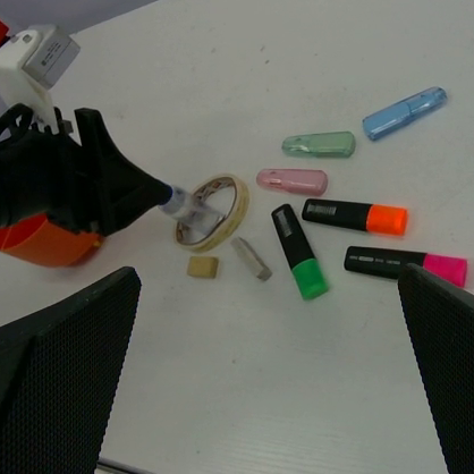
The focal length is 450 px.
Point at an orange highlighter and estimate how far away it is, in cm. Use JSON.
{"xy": [369, 218], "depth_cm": 41.3}
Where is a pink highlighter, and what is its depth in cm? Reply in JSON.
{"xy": [298, 182], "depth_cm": 47.4}
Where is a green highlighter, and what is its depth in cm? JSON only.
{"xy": [303, 263], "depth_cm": 43.0}
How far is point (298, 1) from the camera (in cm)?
60.1
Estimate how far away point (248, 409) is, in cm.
41.6
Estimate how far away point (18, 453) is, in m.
0.078
